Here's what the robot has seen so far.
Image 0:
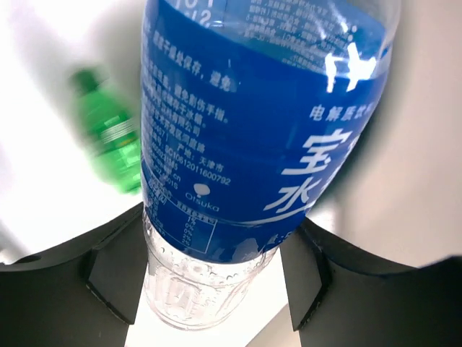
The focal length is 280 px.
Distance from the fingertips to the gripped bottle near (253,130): 9.0 cm.
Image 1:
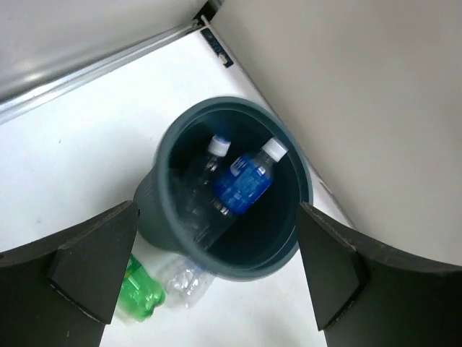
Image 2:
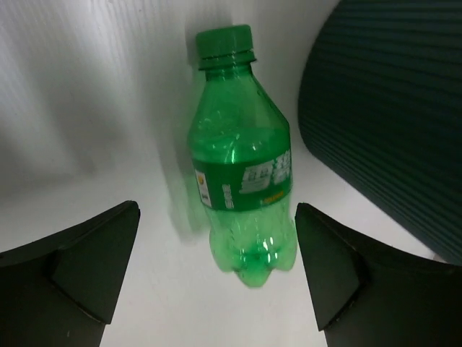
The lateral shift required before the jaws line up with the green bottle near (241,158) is 1.4 cm right.
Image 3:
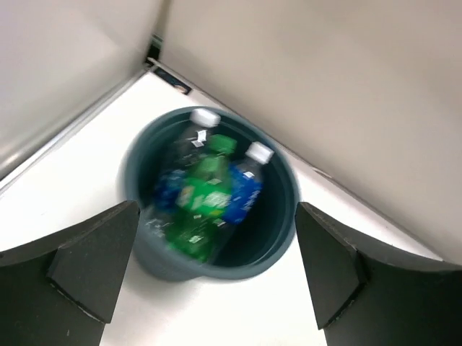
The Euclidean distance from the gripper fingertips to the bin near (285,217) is 25.4 cm.
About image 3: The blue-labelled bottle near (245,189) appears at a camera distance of 38.3 cm.
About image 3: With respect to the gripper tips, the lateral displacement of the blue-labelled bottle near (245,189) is 3.2 cm right.
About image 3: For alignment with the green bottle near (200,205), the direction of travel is left.
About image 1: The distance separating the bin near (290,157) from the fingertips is 29.0 cm.
